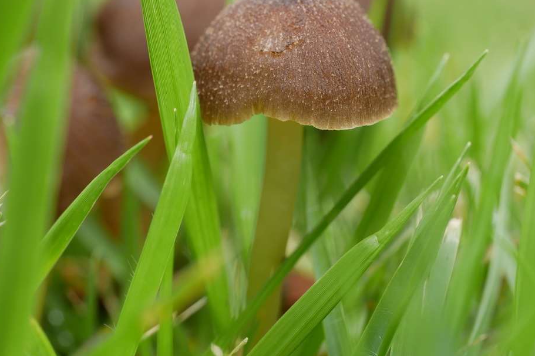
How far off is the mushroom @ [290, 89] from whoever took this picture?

9.2 centimeters

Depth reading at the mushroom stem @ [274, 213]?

10.5 centimeters

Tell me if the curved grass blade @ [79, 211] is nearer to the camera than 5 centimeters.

no

